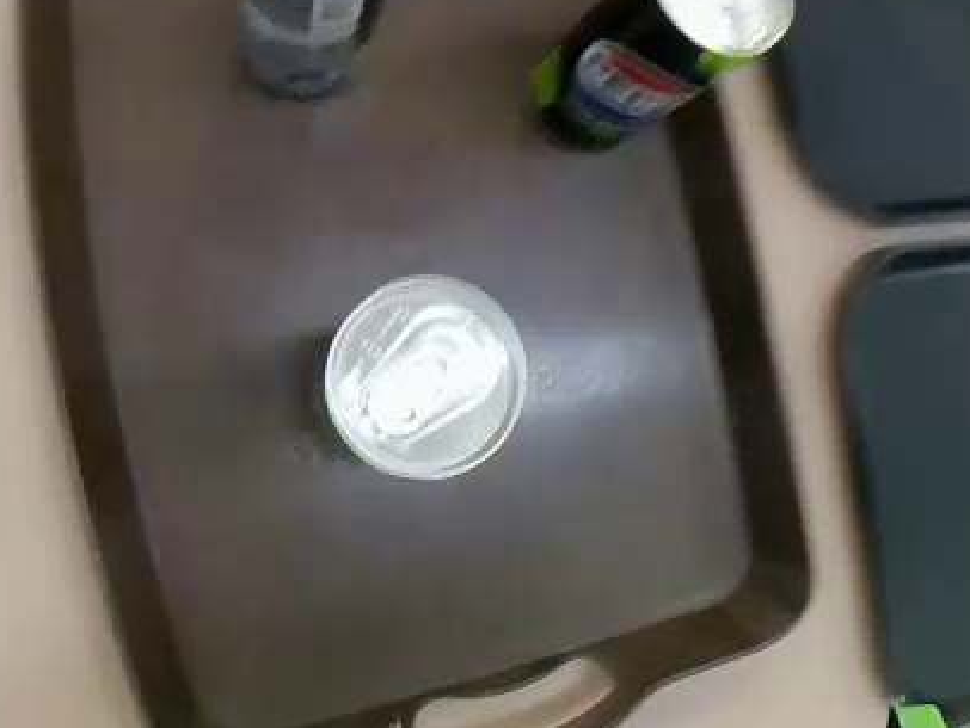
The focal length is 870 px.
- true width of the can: 5.4 cm
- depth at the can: 22.0 cm
